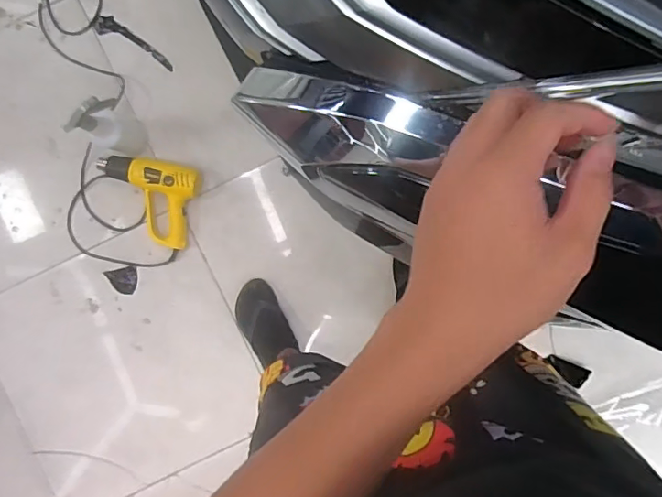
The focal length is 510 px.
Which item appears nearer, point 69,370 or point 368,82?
point 368,82

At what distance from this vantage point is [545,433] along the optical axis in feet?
1.548

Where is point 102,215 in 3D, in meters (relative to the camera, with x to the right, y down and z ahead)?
(-0.581, -0.085, 1.286)

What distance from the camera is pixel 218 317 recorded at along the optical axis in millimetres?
1417

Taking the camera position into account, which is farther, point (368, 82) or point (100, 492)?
point (100, 492)

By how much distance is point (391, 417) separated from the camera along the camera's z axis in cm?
25.6

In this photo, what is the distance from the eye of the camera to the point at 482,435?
457 millimetres

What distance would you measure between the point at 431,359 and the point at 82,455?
137.1 cm

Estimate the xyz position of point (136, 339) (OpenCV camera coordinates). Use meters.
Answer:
(-0.503, 0.231, 1.341)

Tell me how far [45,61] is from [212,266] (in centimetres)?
66.5

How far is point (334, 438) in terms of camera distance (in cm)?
27.0

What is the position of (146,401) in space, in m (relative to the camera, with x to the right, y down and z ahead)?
(-0.492, 0.402, 1.392)

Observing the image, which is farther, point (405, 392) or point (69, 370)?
point (69, 370)

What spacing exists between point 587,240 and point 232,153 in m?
1.230

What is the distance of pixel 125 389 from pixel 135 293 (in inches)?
10.35

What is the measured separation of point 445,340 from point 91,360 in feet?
4.197

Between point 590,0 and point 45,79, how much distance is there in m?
1.337

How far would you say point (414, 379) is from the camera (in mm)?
254

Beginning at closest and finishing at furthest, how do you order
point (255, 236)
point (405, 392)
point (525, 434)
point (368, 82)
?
point (405, 392)
point (368, 82)
point (525, 434)
point (255, 236)

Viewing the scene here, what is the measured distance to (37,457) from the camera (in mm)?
1301

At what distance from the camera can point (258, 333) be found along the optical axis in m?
1.284

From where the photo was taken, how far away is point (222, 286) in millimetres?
1302

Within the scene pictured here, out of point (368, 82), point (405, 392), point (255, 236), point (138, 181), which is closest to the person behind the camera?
point (405, 392)
